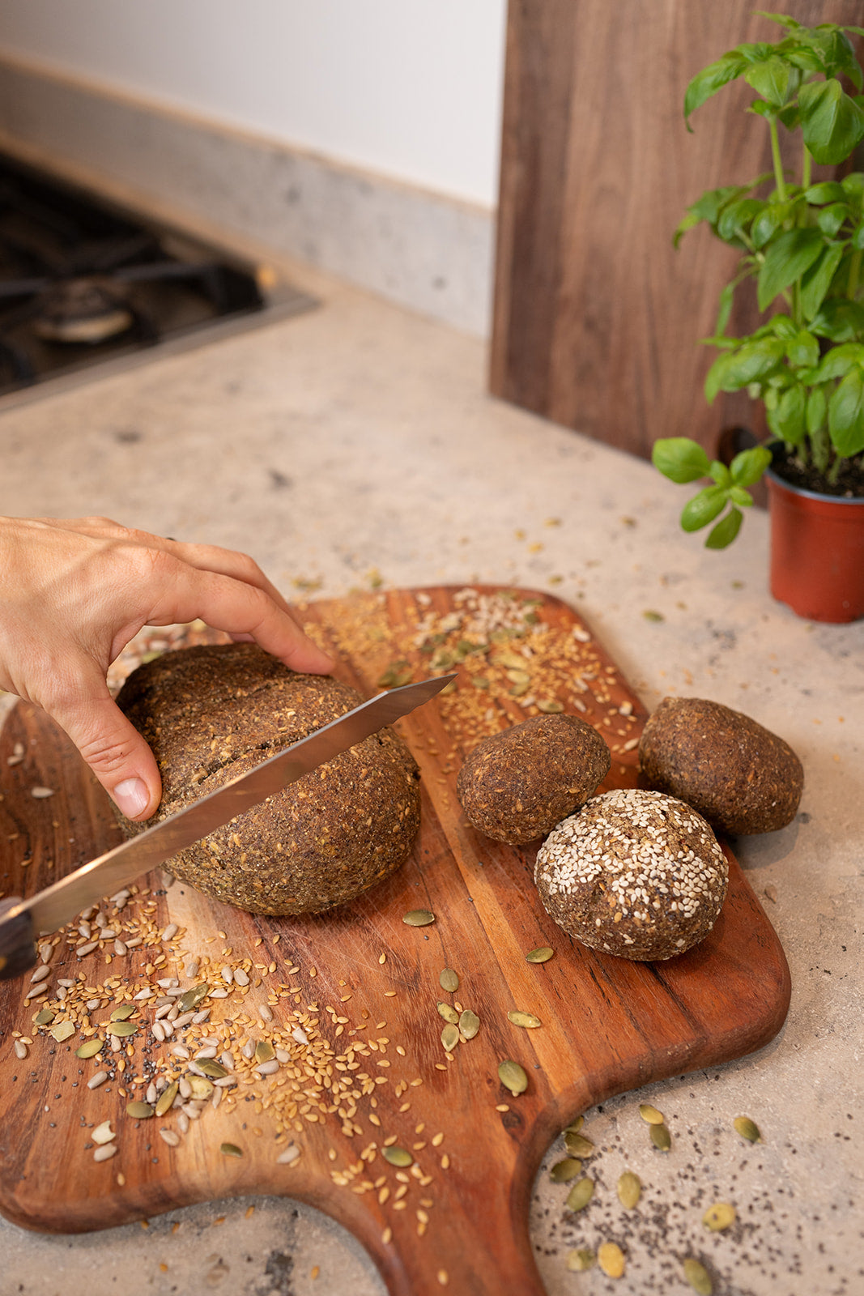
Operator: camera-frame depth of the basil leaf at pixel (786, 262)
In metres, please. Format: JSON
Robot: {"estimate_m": 0.69}
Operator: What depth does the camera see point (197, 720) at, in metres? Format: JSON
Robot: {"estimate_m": 0.65}
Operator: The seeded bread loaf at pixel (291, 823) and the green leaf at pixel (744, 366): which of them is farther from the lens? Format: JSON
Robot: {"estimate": "green leaf"}
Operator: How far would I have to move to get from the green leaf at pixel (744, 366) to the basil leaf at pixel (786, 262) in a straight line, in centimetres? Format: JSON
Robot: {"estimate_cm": 6}
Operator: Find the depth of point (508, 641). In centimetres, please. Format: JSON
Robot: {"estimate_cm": 80}
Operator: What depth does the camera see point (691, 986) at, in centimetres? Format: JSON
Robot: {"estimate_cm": 60}
